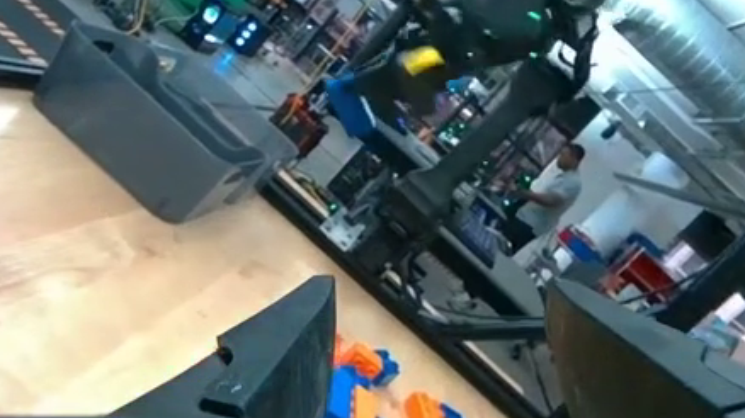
> Imagine wiping the image blank with a sideways stroke beginning at the left border. Does the grey bin at <189, 152> vanish ahead of the centre point?
1: yes
2: no
1
> To centre the grey bin at <189, 152> by trimming the frame, which side should I trim, right or left?
1: right
2: left
1
